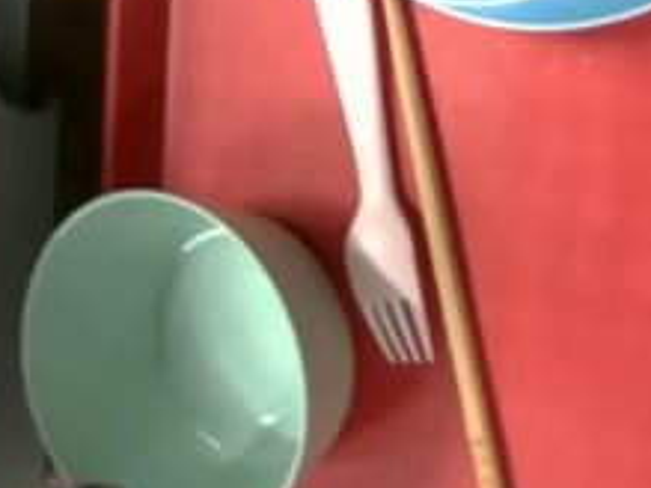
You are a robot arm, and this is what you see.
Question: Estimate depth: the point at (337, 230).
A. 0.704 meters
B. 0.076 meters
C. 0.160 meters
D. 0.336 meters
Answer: D

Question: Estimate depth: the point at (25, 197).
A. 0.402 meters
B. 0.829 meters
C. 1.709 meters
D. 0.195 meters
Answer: A

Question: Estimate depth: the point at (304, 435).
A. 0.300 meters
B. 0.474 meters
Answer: A

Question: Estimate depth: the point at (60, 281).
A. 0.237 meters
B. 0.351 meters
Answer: B

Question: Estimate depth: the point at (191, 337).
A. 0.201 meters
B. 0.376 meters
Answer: B

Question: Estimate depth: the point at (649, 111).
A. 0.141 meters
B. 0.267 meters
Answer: B

